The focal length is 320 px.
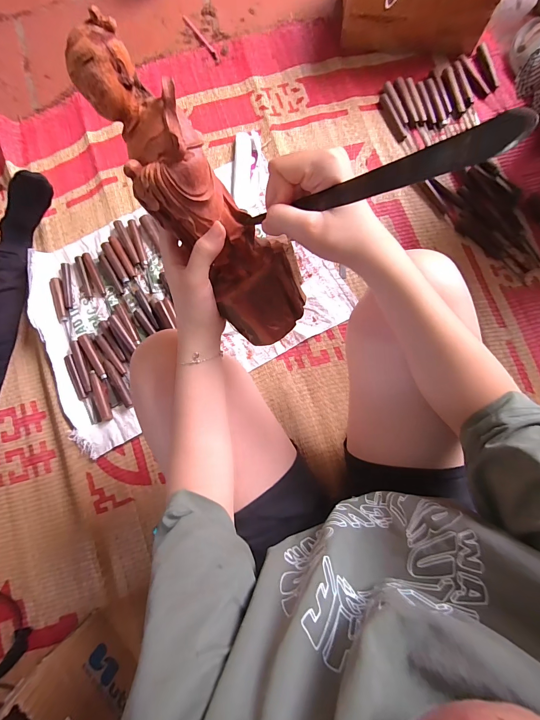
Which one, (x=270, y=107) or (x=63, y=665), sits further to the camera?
(x=270, y=107)

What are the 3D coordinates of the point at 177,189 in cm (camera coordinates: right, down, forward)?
(-7.0, -12.9, 23.8)

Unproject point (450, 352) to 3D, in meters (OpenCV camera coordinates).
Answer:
(0.156, -0.007, 0.280)

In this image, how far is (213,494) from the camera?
34.0 cm

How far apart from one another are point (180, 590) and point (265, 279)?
252 mm

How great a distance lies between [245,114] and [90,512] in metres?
0.984

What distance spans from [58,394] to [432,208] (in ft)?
3.045

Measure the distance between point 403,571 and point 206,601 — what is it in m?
0.172

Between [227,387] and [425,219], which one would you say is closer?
[227,387]

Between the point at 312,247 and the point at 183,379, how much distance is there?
0.178 metres

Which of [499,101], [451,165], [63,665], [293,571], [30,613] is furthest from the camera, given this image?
[499,101]

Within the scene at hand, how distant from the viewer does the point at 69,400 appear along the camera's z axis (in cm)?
68.9

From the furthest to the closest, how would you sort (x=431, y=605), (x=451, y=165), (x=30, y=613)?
(x=30, y=613)
(x=431, y=605)
(x=451, y=165)

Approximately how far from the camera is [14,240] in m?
0.718

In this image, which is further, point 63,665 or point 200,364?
point 63,665

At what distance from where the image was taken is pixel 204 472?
1.098 ft

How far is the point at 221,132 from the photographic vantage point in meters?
0.773

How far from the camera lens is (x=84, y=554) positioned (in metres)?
0.652

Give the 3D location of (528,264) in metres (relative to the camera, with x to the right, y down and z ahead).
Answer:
(0.561, -0.208, 0.703)

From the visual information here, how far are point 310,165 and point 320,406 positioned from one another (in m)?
0.529

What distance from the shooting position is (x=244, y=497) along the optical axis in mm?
382

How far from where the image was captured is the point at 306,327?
70.8cm

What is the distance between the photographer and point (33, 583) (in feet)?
2.141
